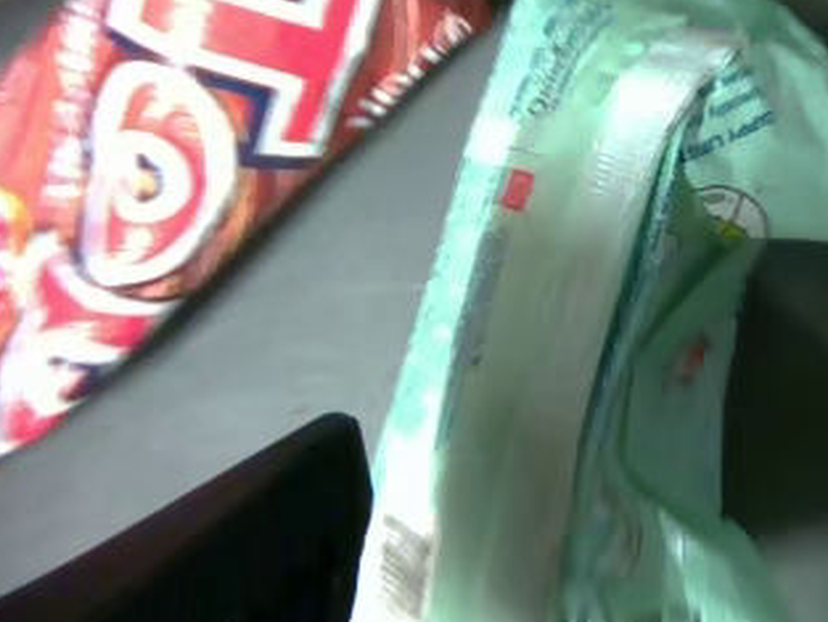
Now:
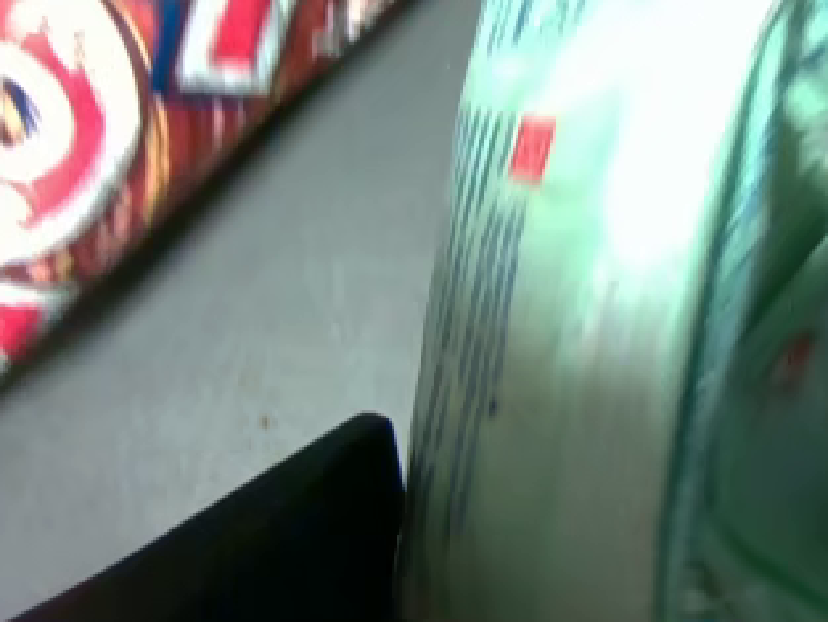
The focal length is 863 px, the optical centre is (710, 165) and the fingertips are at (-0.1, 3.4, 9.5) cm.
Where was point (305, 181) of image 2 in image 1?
[338, 223]
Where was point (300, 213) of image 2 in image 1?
[334, 247]
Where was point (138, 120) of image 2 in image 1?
[233, 180]
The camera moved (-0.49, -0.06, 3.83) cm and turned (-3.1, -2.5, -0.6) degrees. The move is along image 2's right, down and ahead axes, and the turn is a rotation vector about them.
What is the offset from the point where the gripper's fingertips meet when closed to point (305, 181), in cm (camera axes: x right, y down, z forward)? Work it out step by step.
Match in image 1: (338, 223)
Lens distortion: small
Without the rotation = (338, 223) rotated by (3.1, 2.5, 0.6) degrees = (382, 172)
Parallax in x = 382 − 305 = 77 px
Pixels from centre = 382 − 710 = -328 px
Depth = (focal length × move right − pixels from centre × move ahead) ÷ parallax = (863 × (-0.49) − (-328) × 3.83) ÷ 77 = (-422.87 − (-1256.24)) ÷ 77 = 833.37 ÷ 77 = 10.8 cm
Right of the camera = (x − centre x) × depth ÷ focal length = (305 − 710) × 10.8 ÷ 863 = -5.1 cm
Down from the camera = (y − centre y) × depth ÷ focal length = (181 − 165) × 10.8 ÷ 863 = 0.2 cm
Offset = (right, down, depth) − fingertips = (-5.1, 0.2, 10.8) − (-0.1, 3.4, 9.5) = (-5.0, -3.2, 1.3) cm
Between the fingers? no
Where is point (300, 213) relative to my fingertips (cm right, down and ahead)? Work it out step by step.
Match in image 1: (334, 247)
Lens distortion: small
Without the rotation = (334, 247) rotated by (3.1, 2.5, 0.6) degrees = (379, 195)
Parallax in x = 379 − 300 = 79 px
Pixels from centre = 379 − 710 = -331 px
Depth = (focal length × move right − pixels from centre × move ahead) ÷ parallax = (863 × (-0.49) − (-331) × 3.83) ÷ 79 = (-422.87 − (-1267.73)) ÷ 79 = 844.86 ÷ 79 = 10.7 cm
Right of the camera = (x − centre x) × depth ÷ focal length = (300 − 710) × 10.7 ÷ 863 = -5.1 cm
Down from the camera = (y − centre y) × depth ÷ focal length = (213 − 165) × 10.7 ÷ 863 = 0.6 cm
Offset = (right, down, depth) − fingertips = (-5.1, 0.6, 10.7) − (-0.1, 3.4, 9.5) = (-5.0, -2.8, 1.2) cm
Between the fingers? no
